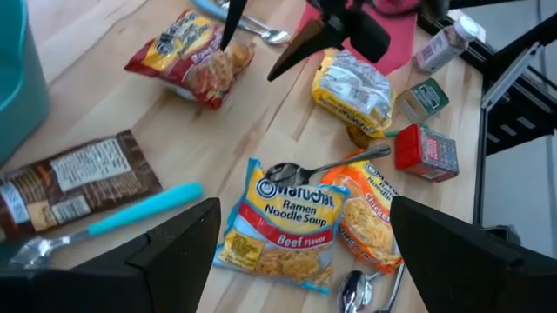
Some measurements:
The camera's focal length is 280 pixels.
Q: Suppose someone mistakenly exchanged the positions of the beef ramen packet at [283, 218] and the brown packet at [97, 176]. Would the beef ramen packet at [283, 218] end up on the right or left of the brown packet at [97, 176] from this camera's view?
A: left
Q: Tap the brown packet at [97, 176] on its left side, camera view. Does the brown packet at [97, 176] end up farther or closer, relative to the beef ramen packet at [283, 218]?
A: closer
